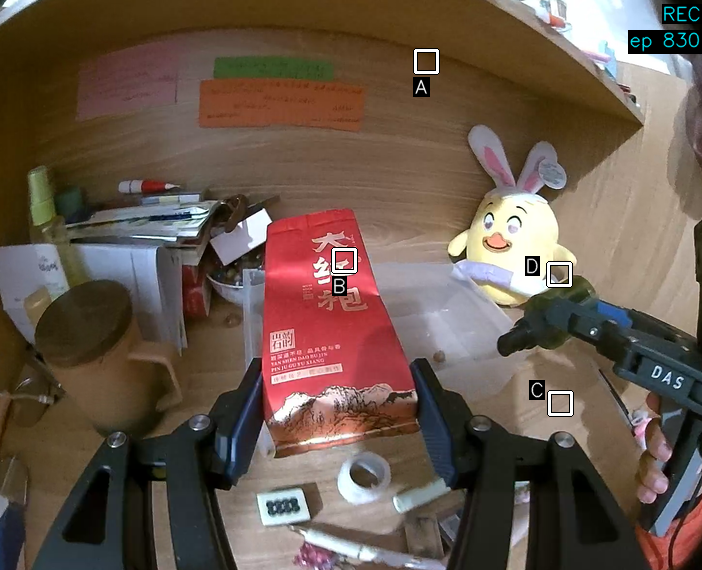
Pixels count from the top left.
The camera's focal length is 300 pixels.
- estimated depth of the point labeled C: 0.274 m
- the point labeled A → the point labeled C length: 0.476 m
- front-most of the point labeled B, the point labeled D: the point labeled B
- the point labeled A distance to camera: 0.317 m
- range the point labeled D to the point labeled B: 0.432 m
